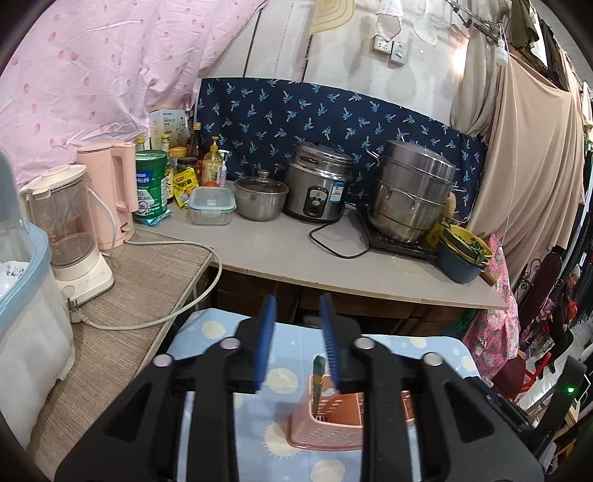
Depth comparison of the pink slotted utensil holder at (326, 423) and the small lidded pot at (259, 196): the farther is the small lidded pot.
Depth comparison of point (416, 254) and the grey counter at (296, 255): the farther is point (416, 254).
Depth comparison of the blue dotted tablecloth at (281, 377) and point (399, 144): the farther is point (399, 144).
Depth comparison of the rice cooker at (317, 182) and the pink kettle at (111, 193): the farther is the rice cooker.
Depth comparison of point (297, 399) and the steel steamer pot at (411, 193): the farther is the steel steamer pot at (411, 193).
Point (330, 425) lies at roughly 16.5cm from the camera.
